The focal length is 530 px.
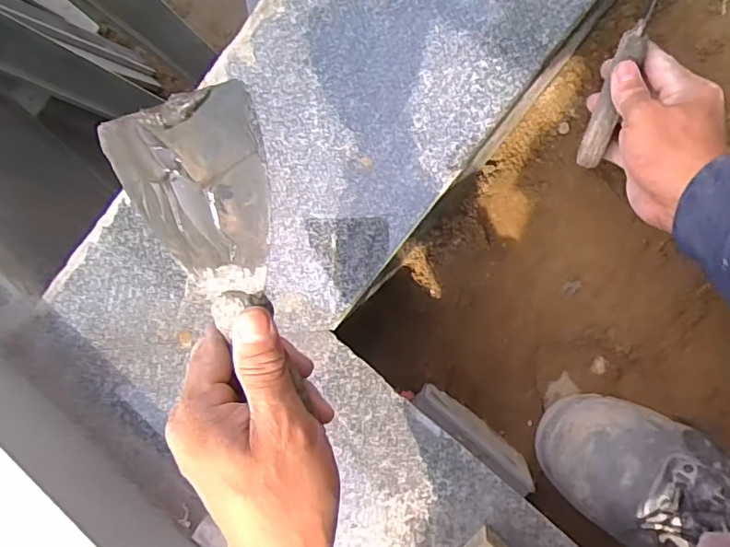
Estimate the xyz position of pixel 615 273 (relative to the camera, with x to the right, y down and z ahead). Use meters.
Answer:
(0.231, 0.000, 0.490)

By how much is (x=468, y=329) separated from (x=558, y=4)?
276 mm

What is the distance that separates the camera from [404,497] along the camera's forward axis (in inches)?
15.75

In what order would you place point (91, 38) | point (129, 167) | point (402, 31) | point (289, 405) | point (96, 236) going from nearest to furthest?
point (289, 405)
point (129, 167)
point (402, 31)
point (96, 236)
point (91, 38)

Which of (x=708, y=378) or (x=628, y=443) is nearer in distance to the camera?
(x=628, y=443)

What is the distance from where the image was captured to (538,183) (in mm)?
488

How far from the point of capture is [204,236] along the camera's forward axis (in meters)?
0.249

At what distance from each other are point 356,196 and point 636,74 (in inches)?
8.77

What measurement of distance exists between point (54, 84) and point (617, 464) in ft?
3.836

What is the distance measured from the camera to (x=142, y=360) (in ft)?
1.426

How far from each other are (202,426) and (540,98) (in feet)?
1.365

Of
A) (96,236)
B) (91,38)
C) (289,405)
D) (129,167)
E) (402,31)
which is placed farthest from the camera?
(91,38)

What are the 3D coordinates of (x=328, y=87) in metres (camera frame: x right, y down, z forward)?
(-0.029, -0.148, 0.424)

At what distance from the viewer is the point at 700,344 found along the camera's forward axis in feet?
1.573

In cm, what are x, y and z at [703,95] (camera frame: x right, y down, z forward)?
(22.5, -11.9, 35.3)

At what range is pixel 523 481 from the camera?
43.6cm

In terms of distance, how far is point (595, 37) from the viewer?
0.472 m

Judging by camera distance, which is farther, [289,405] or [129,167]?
[129,167]

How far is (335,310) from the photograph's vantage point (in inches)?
16.20

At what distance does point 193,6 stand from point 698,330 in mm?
1672

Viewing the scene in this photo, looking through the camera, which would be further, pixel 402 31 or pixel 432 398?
pixel 432 398

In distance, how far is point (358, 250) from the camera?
412 millimetres

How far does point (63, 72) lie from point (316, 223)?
0.928 m
